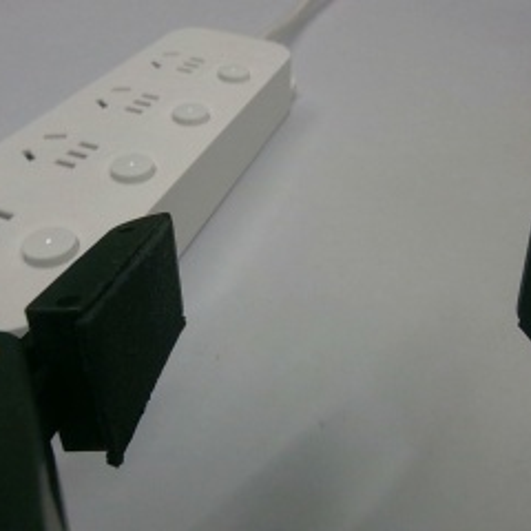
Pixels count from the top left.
[request] Sweeping the power strip farther from the round button seen at (51,246): fingers go on which side of the power strip, left or right, in the camera view? Answer in JSON.
[reply] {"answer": "left"}
[request] Which way, left or right in the camera view, would the round button seen at (51,246) need to slide to close the horizontal gap with the power strip? Answer in JSON.
[reply] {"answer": "right"}
[request] If someone viewed this photo upside down, would the round button seen at (51,246) look higher than the power strip to them? Answer in JSON.
[reply] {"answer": "yes"}
